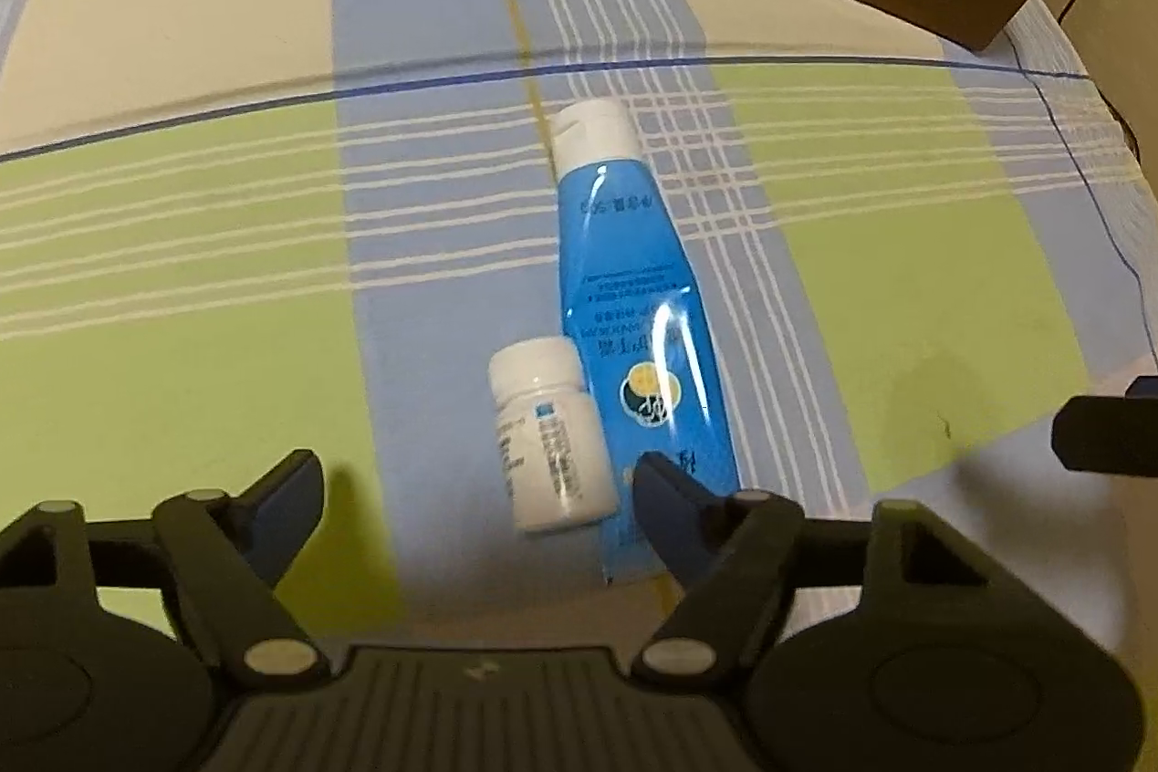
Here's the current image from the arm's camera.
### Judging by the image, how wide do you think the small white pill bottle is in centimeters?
2.6

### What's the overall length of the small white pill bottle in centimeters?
4.9

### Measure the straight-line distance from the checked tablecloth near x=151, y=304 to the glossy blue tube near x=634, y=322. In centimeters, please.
14.7

